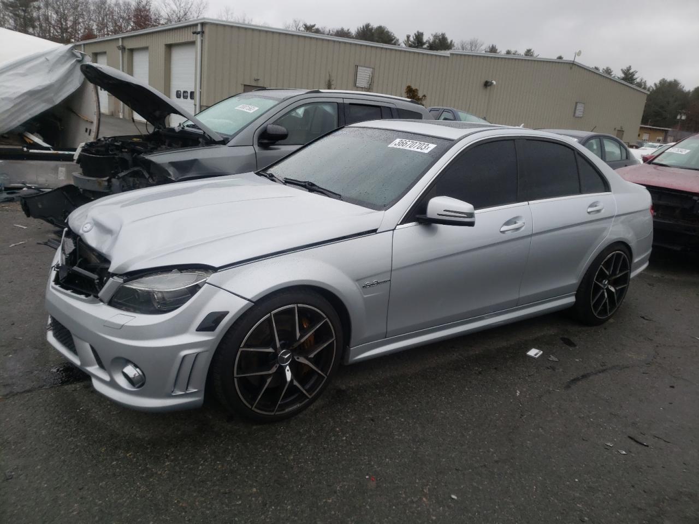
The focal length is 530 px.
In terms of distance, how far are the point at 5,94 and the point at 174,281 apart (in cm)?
736

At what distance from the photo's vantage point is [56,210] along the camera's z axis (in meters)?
5.33

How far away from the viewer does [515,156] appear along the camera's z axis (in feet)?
12.8

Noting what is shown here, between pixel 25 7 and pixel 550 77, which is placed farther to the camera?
pixel 25 7

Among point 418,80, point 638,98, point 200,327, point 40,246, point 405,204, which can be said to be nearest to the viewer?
point 200,327

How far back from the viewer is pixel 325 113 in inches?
243

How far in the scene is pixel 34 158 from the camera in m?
8.02

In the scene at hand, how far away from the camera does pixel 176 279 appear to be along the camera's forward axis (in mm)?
2551

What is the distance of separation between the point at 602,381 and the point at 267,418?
2358 millimetres

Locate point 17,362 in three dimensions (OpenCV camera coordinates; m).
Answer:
(-2.09, 0.63, 3.37)

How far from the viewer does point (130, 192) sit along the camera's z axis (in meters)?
3.60

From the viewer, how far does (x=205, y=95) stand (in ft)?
55.3

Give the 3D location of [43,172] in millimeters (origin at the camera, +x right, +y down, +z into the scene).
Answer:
(-4532, -1333, 7930)

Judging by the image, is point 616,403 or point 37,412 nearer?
point 37,412

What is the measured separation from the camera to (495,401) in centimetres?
335

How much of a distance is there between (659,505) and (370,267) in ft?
6.00

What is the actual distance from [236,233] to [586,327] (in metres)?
3.31

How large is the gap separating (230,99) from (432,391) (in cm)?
499

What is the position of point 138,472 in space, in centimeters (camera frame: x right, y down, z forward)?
(-97, 98, 247)

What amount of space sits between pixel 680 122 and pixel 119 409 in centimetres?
8056

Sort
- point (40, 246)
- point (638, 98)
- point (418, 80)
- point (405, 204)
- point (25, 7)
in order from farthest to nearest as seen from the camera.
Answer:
point (25, 7) > point (638, 98) > point (418, 80) > point (40, 246) > point (405, 204)

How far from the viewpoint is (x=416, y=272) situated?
3.19 meters
